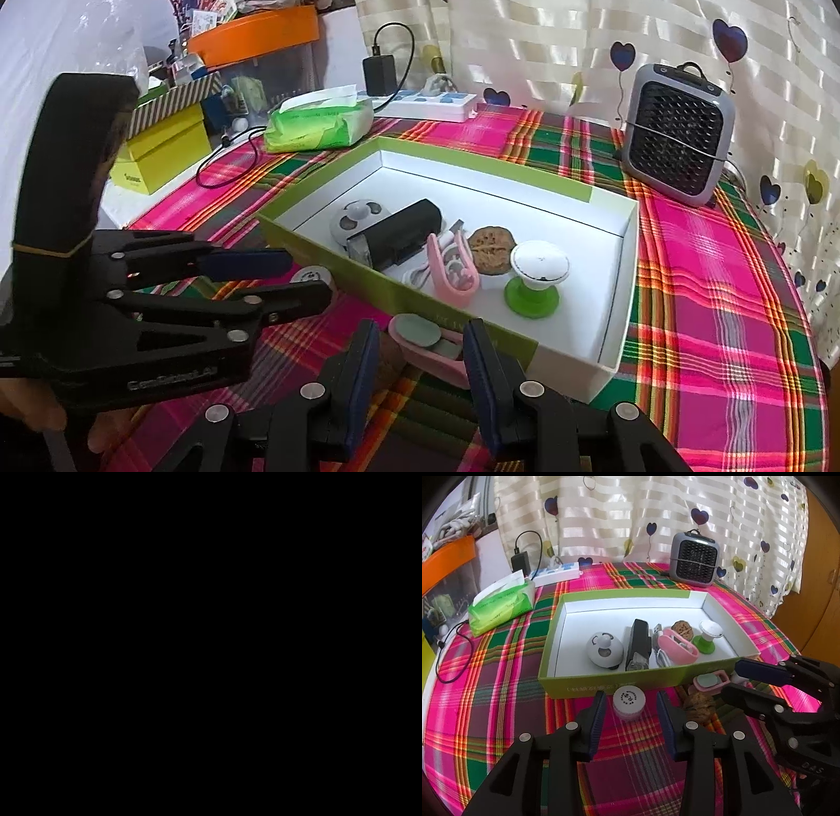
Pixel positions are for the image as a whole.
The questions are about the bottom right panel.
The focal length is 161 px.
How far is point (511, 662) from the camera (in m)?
0.16
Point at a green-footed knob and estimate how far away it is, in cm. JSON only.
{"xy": [708, 638], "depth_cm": 18.0}
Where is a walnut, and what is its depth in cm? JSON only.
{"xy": [682, 629], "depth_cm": 18.2}
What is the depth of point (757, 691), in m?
0.09
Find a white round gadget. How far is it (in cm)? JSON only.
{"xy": [605, 650], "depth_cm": 15.8}
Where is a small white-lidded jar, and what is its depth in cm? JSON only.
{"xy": [629, 702], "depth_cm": 12.4}
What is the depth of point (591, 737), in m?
0.07
